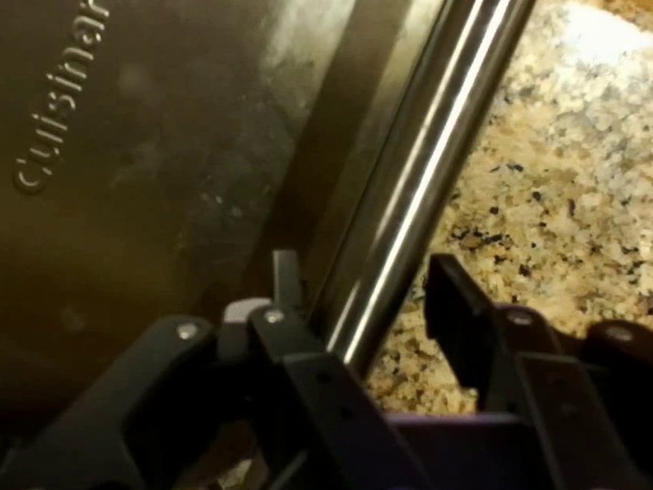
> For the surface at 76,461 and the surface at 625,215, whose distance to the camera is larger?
The surface at 625,215
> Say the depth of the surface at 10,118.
19.4 cm
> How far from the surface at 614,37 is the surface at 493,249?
13.5 cm
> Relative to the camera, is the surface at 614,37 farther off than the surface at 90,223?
Yes
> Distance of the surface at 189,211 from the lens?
20.2 cm
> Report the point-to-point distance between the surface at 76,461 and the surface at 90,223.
13.4 cm
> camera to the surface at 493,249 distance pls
35.2 cm
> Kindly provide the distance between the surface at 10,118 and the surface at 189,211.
7.2 cm
